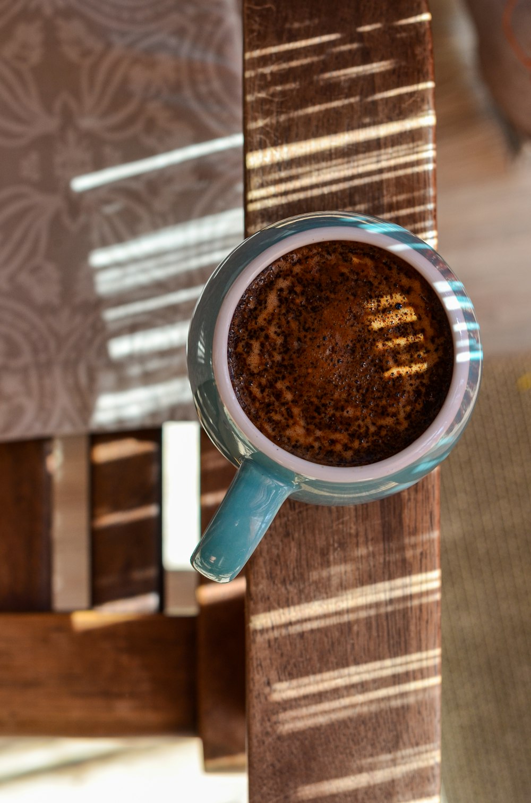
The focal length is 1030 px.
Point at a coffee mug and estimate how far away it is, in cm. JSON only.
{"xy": [277, 462], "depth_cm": 32.1}
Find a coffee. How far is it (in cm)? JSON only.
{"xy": [340, 353], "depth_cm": 33.7}
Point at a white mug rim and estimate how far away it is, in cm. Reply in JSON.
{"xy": [342, 470], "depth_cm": 32.1}
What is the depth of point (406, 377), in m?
0.337
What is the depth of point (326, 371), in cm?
33.7
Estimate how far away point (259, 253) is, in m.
0.332
